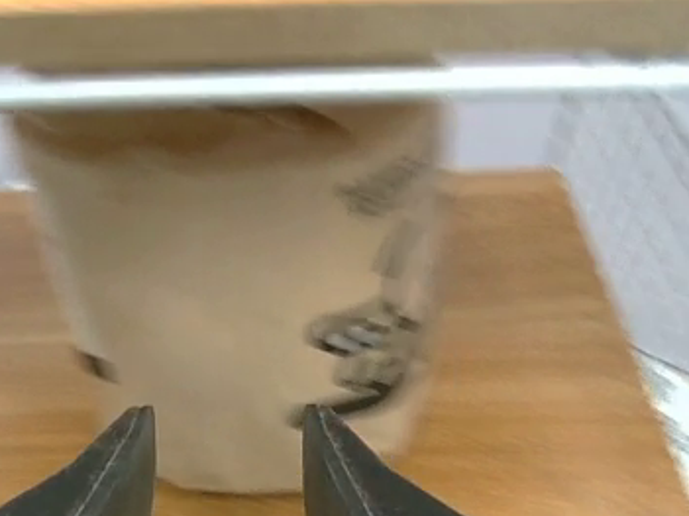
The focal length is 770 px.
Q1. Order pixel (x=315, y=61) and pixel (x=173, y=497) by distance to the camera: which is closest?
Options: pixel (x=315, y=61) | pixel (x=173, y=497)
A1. pixel (x=315, y=61)

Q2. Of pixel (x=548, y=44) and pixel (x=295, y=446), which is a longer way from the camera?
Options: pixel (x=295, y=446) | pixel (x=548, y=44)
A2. pixel (x=295, y=446)

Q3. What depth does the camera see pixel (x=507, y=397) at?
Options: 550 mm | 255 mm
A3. 255 mm

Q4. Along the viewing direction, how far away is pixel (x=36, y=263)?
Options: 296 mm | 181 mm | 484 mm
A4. 296 mm

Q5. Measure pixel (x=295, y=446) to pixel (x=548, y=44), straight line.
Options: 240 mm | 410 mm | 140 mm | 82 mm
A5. 140 mm

